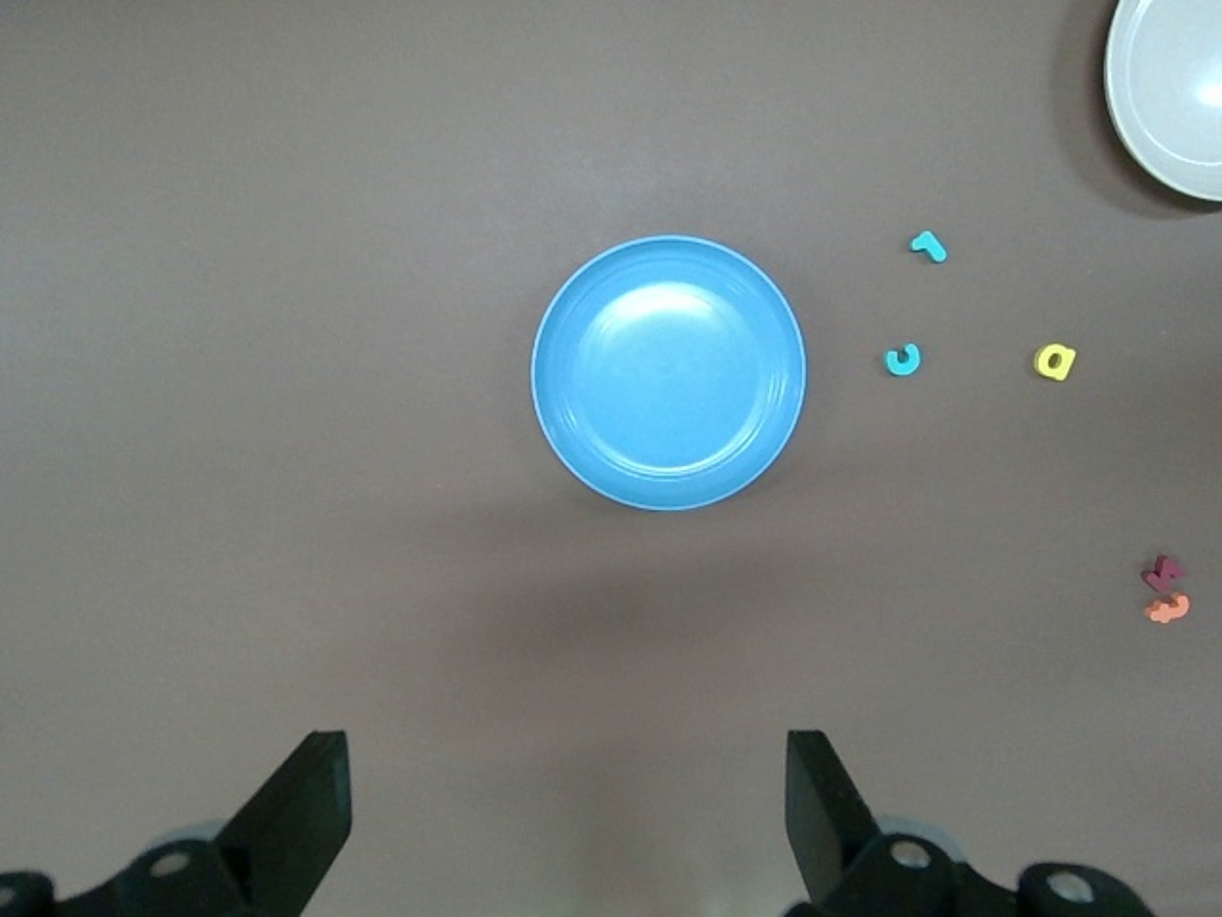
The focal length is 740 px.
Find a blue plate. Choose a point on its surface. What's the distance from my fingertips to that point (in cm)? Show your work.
Where the fingertips would meet: pixel (570, 746), depth ~ 16.4 cm
Blue plate: pixel (669, 367), depth ~ 54.8 cm
Forward = object depth - fingertip depth = 54.8 - 16.4 = 38.4 cm
Right of the fingertips ~ 4.9 cm
Down from the fingertips ~ -13.5 cm
Straight-line distance = sqrt(forward**2 + right**2 + down**2) = sqrt(38.4**2 + 4.9**2 + (-13.5)**2) = 41.0 cm
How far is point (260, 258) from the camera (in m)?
0.541
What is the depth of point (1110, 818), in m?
0.623
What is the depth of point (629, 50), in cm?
51.3
